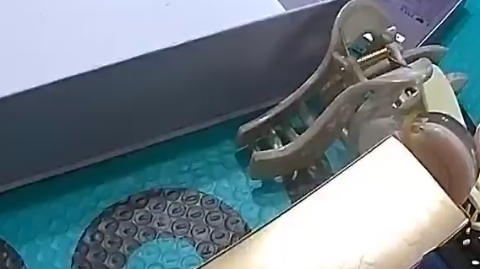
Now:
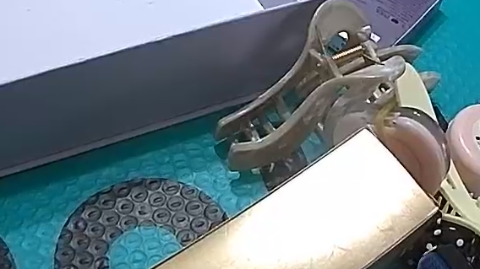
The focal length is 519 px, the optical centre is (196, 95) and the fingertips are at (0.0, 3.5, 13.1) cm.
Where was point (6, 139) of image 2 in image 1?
[19, 149]
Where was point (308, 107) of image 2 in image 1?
[331, 113]
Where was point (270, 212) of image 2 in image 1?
[293, 224]
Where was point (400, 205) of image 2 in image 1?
[427, 215]
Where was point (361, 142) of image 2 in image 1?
[387, 149]
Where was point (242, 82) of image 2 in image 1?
[264, 87]
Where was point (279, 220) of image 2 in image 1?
[303, 231]
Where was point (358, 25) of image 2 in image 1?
[383, 26]
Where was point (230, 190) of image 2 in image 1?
[252, 199]
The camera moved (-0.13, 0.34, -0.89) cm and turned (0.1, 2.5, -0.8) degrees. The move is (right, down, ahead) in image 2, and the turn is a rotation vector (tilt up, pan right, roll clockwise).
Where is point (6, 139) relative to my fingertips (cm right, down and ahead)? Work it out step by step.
Match in image 1: (19, 149)
Lens distortion: too large to triangulate
Depth by eye ~ 22.6 cm
Right of the camera ~ -8.7 cm
Down from the camera ~ 2.0 cm
From the fingertips = (right, down, depth) - fingertips = (-8.7, 2.0, 22.6) - (0.0, 3.5, 13.1) = (-8.7, -1.5, 9.5) cm
Would closing now pinch that exact spot? no
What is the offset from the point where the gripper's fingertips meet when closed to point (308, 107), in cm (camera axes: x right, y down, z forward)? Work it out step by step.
Match in image 1: (331, 113)
Lens distortion: small
With the camera's turn undone = (331, 113) rotated by (-0.1, -2.5, 0.8) degrees = (307, 115)
Disparity in y = 115 - 107 = 8 px, too small to triangulate
Depth by eye ~ 22.3 cm
Right of the camera = (x - centre x) * depth / focal length = (308 - 196) * 22.3 / 519 = 4.8 cm
Down from the camera = (y - centre y) * depth / focal length = (107 - 95) * 22.3 / 519 = 0.5 cm
From the fingertips = (right, down, depth) - fingertips = (4.8, 0.5, 22.3) - (0.0, 3.5, 13.1) = (4.8, -3.0, 9.2) cm
Would closing now pinch that exact spot? no
